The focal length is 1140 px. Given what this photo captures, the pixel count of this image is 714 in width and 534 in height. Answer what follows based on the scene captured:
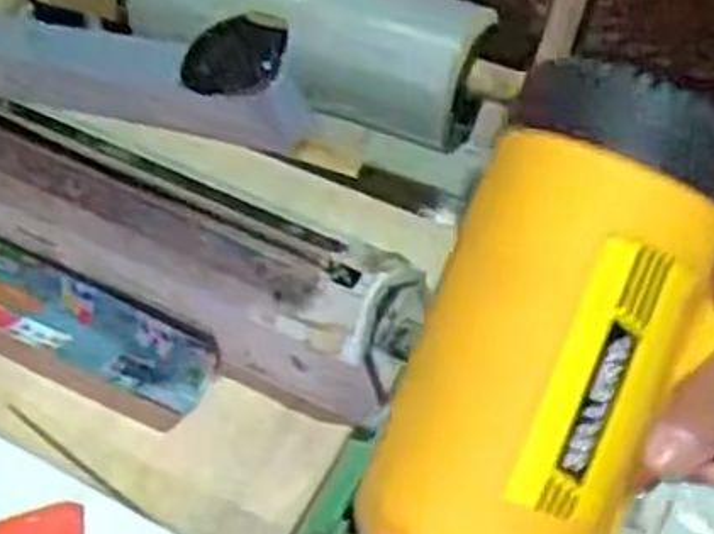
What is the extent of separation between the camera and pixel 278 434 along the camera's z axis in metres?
0.627

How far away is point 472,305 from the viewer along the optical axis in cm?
30.2

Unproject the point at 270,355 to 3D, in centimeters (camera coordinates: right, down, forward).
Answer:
(-4.6, 4.8, 61.8)

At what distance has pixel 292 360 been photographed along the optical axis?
0.607 metres

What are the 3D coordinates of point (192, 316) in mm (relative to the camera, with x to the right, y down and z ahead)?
(-89, 27, 631)

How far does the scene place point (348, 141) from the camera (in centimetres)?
109.9

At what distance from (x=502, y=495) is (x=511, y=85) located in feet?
2.015

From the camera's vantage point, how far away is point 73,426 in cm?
63.7

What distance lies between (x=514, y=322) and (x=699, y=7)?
0.678 metres

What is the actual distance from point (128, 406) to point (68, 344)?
0.057m

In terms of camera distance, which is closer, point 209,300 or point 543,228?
point 543,228

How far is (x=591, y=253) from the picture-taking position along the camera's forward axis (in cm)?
29.1

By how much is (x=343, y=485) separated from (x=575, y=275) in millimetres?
355

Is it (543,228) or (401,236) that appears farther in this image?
(401,236)

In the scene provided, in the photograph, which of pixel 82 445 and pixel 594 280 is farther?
pixel 82 445

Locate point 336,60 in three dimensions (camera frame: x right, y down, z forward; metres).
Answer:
(-0.014, -0.155, 0.878)

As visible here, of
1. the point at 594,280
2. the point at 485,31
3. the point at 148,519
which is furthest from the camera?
the point at 485,31

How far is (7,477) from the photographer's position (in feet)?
1.996

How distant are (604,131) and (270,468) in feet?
1.556

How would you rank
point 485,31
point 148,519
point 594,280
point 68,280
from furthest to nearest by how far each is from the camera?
point 485,31 > point 68,280 > point 148,519 > point 594,280

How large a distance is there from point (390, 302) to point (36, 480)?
0.209 m

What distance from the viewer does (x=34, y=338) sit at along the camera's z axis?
2.183 ft

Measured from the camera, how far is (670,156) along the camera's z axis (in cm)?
96.3
